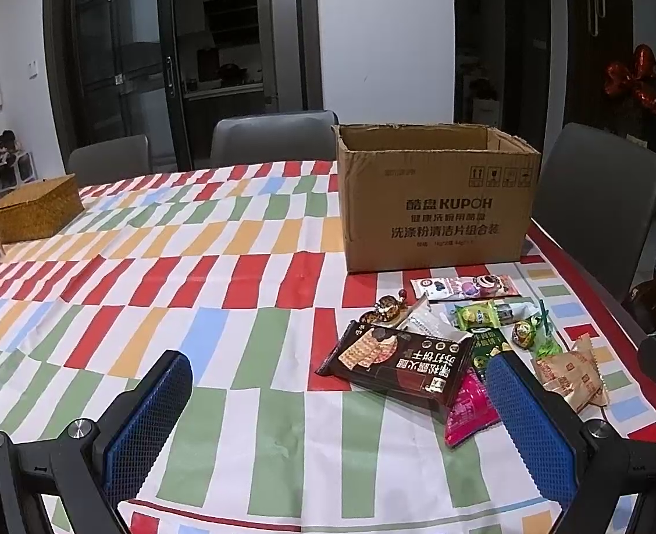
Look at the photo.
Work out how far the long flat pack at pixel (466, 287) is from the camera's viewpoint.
Approx. 37.8 cm.
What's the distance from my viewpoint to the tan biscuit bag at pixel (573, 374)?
Approx. 22.3 cm.
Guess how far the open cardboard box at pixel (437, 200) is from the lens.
Approx. 37.5 cm.
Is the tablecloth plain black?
No, it's white with multicoloured stripes
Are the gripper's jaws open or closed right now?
Wide open
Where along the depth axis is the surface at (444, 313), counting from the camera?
Approx. 35.9 cm.
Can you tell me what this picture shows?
A gripper with blue pads reaches over a dining table with a colourful striped cloth, where a pile of packaged snacks sits in front of a brown cardboard box, with grey chairs around.
